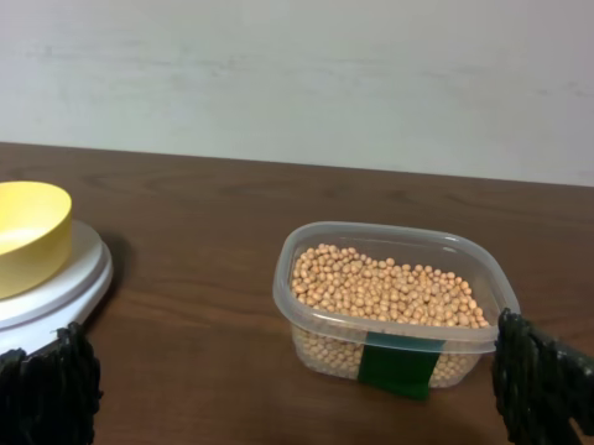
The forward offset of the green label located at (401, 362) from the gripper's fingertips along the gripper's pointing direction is 12.5 cm.
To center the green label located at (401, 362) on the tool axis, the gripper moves 7.4 cm to the right and 11.9 cm down.
